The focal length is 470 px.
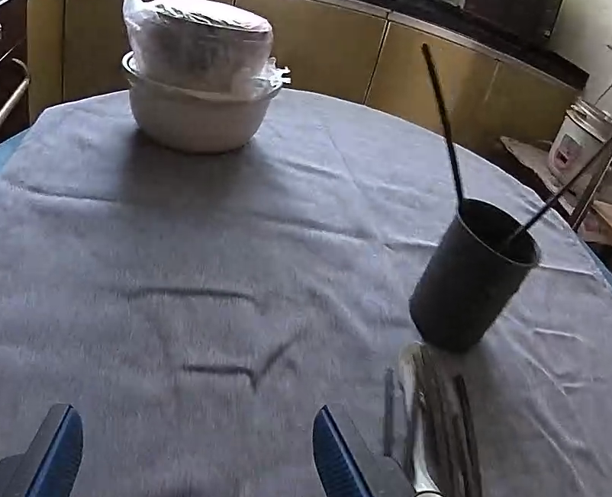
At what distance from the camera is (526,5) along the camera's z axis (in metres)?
1.42

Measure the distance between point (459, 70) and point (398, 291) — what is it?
3.846ft

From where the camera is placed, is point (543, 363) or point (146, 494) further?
point (543, 363)

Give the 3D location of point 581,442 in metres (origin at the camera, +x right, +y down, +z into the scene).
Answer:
(0.260, 0.160, 0.345)

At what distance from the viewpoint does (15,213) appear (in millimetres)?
347

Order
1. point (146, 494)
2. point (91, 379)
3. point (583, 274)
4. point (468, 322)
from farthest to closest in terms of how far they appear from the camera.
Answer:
point (583, 274) > point (468, 322) > point (91, 379) > point (146, 494)

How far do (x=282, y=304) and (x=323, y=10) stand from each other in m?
1.04

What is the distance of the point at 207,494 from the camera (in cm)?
22.8

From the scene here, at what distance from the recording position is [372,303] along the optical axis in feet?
1.30

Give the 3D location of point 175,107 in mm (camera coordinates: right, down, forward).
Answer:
(-128, -148, 454)

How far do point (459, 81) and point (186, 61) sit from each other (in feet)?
3.83

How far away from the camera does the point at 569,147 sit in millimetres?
1226

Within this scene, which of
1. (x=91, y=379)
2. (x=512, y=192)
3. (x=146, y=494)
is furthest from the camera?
(x=512, y=192)

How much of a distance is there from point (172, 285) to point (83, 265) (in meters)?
0.07

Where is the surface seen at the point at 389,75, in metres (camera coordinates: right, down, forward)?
(0.265, -0.508, 1.312)

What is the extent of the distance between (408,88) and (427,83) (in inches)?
2.63

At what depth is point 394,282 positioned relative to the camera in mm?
428

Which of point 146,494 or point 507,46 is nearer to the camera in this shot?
point 146,494

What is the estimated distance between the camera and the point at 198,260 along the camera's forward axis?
373 mm

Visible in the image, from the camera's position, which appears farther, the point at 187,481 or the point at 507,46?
the point at 507,46

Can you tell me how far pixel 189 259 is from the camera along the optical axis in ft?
1.21

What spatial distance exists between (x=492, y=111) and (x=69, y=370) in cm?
154.0

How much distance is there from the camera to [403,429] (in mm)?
303
